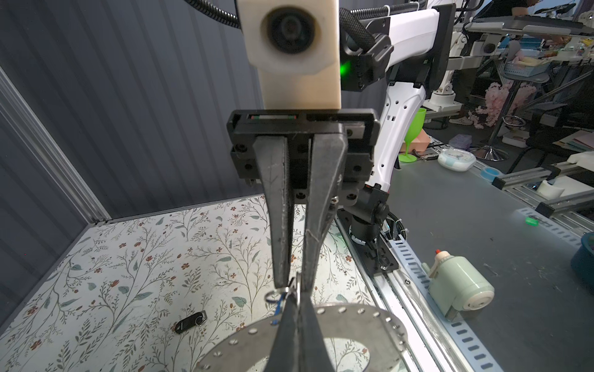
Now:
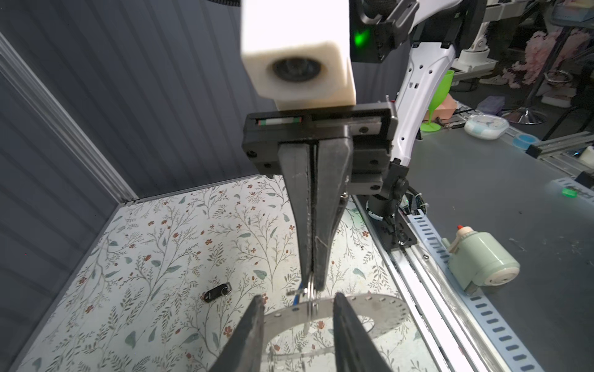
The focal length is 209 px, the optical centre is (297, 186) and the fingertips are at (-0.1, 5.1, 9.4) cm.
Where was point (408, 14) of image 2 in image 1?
[385, 52]
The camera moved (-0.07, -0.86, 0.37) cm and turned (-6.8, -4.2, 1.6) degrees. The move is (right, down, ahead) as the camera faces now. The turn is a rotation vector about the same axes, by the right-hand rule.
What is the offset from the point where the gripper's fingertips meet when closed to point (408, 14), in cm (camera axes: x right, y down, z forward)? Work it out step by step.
In image 1: (385, 52)
Lens distortion: small
Corrected for the turn = (385, 52) rotated by (6.8, 4.2, -1.6) degrees = (408, 5)
Disparity in y = 5 - 14 = -9 px, too small to triangulate
Depth ~ 18.9 cm
Right of the camera ~ 10.1 cm
Down from the camera ~ -14.6 cm
From the fingertips = (right, down, depth) - fingertips = (10.1, -14.6, 18.9) - (-0.1, 5.1, 9.4) = (10.2, -19.7, 9.5) cm
Between the fingers? no
